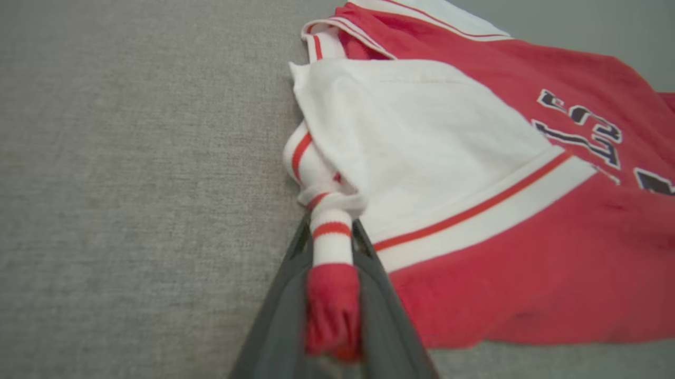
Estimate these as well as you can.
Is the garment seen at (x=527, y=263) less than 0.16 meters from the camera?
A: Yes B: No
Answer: A
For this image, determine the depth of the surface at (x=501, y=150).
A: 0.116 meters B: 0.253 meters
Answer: A
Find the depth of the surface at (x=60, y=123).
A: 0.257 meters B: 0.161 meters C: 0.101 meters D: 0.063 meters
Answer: C
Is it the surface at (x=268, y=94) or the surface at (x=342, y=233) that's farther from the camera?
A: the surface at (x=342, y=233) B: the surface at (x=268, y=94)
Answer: B
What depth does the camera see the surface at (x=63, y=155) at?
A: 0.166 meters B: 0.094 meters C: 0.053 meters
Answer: B
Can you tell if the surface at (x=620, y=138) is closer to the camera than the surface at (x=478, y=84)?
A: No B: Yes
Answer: A
